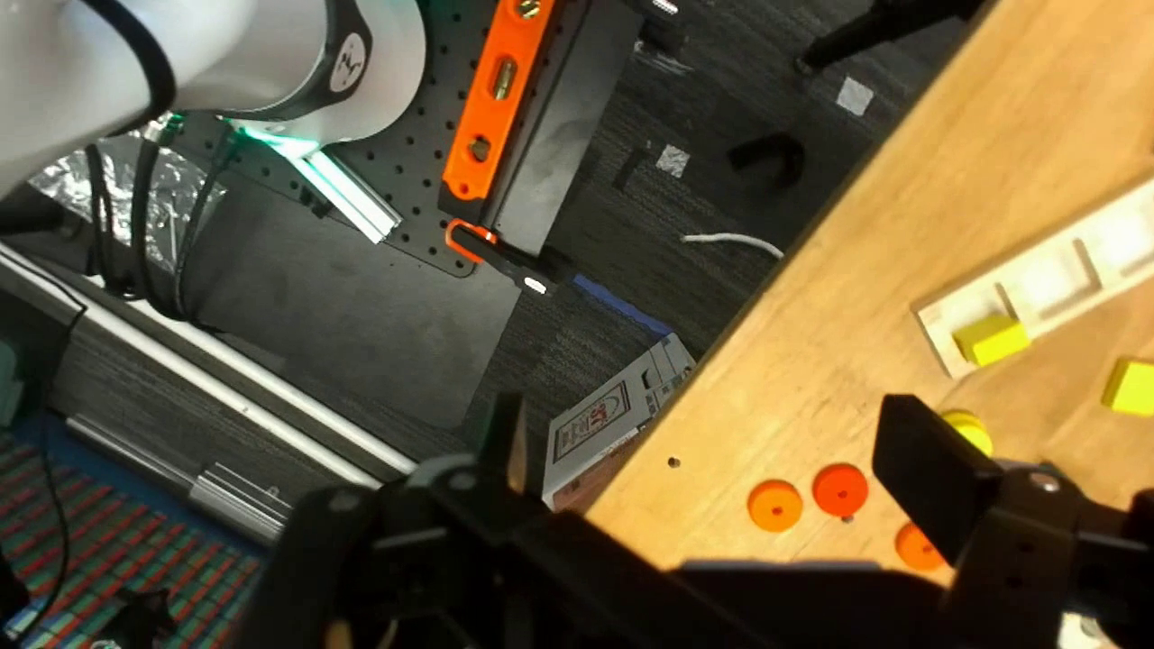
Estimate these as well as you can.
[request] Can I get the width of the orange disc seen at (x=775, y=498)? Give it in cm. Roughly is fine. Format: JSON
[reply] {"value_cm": 4}
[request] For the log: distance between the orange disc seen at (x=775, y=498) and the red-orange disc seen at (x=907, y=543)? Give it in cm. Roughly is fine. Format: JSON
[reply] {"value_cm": 10}
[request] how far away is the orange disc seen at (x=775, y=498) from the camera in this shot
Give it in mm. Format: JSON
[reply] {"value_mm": 466}
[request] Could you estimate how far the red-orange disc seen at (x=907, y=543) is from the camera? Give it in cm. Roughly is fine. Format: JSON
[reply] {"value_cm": 47}
